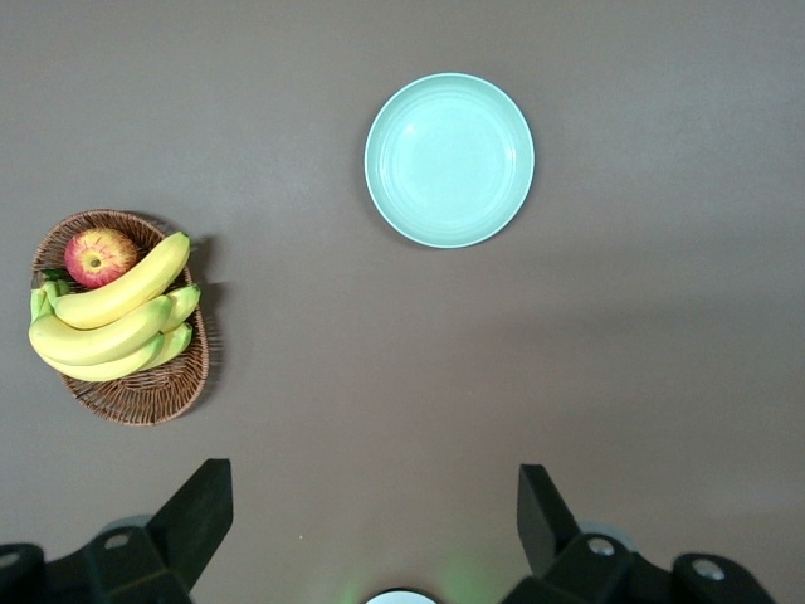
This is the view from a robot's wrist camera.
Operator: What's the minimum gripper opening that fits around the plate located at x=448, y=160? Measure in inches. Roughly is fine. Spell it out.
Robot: eight inches
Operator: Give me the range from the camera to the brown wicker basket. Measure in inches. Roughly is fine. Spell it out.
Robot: twenty-five inches
